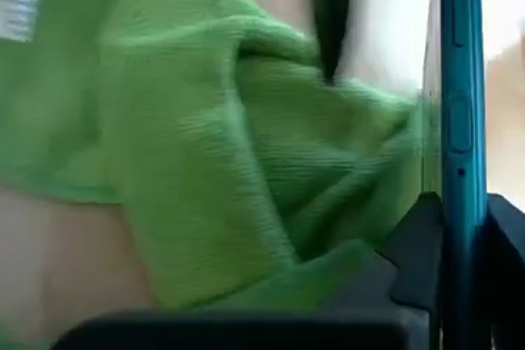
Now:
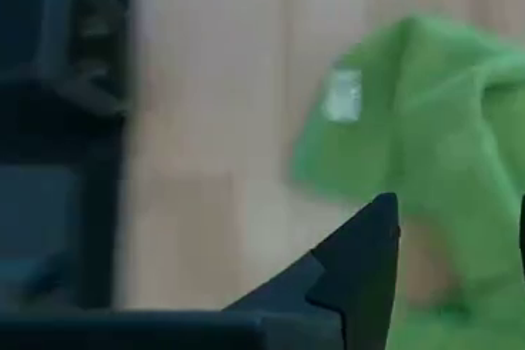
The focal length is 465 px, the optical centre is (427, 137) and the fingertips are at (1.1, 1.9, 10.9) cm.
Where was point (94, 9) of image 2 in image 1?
out of view
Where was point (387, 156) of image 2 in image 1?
[67, 105]
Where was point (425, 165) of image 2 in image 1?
[140, 129]
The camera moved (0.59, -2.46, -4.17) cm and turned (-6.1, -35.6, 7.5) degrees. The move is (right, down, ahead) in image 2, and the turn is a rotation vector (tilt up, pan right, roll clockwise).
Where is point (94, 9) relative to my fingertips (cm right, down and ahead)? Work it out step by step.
In image 1: out of view, so can't triangulate
Depth ≈ 17.8 cm
Right of the camera ≈ -12.9 cm
Down from the camera ≈ -5.0 cm
Offset = (right, down, depth) − fingertips = (-12.9, -5.0, 17.8) − (1.1, 1.9, 10.9) = (-14.0, -6.9, 6.9) cm
Would closing now pinch that exact spot? no
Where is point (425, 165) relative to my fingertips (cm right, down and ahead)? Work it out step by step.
In image 1: (140, 129)
Lens distortion: small
Corrected for the turn = (140, 129) rotated by (6.1, 35.6, -7.5) degrees = (456, 97)
Parallax in y = 97 − 165 = -68 px
Pixels from centre = 97 − 137 = -40 px
Depth = (focal length × move down − pixels from centre × move ahead) / parallax = (465 × (-2.46) − (-40) × (-4.17)) / (-68) = (-1143.9 − 166.8) / (-68) = -1310.7 / (-68) = 19.3 cm
Right of the camera = (x − centre x) × depth / focal length = (425 − 427) × 19.3 / 465 = -0.1 cm
Down from the camera = (y − centre y) × depth / focal length = (165 − 137) × 19.3 / 465 = 1.2 cm
Offset = (right, down, depth) − fingertips = (-0.1, 1.2, 19.3) − (1.1, 1.9, 10.9) = (-1.2, -0.7, 8.4) cm
Would closing now pinch that exact spot? no
